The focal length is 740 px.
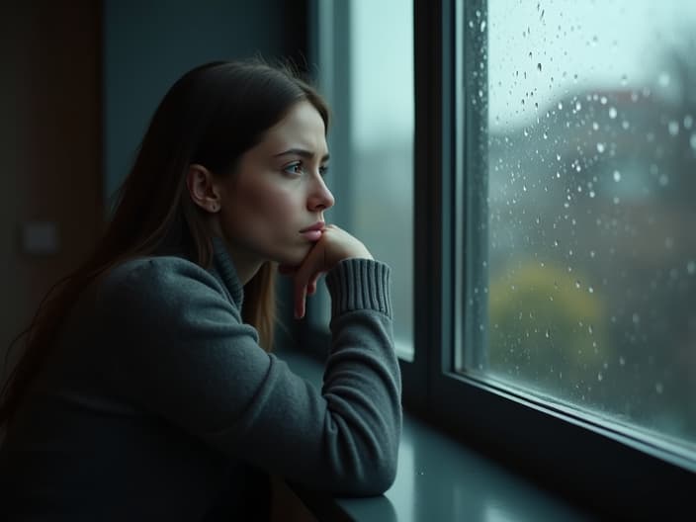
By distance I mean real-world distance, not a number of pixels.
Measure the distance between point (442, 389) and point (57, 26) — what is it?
1.75 meters

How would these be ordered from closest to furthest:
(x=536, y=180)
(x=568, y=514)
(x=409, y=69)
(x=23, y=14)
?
(x=568, y=514)
(x=536, y=180)
(x=409, y=69)
(x=23, y=14)

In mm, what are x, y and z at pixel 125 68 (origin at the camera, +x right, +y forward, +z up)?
(-634, 2115, 547)

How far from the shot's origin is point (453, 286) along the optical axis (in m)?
1.28

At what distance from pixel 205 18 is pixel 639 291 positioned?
1.72 meters

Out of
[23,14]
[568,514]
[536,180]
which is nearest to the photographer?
[568,514]

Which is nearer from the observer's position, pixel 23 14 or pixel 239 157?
pixel 239 157

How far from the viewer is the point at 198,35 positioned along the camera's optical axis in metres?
2.17

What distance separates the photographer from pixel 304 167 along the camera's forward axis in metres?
1.08

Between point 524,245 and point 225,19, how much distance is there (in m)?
1.46

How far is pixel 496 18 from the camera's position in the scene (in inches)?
46.0

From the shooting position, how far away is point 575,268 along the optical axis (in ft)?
3.06

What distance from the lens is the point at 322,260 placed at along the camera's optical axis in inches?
42.6

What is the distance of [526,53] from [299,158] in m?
0.36

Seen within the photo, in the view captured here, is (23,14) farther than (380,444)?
Yes

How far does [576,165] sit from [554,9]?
0.23m

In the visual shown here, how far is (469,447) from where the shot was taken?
3.71 feet

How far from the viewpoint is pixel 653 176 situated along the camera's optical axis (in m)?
0.78

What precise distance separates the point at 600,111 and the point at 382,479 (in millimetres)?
502

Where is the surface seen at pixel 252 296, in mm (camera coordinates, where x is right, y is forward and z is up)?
(-169, 1315, -62)

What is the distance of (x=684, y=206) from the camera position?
74 cm

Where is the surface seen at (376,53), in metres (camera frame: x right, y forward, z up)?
(0.07, 1.79, 0.50)

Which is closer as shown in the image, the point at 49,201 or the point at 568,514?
the point at 568,514
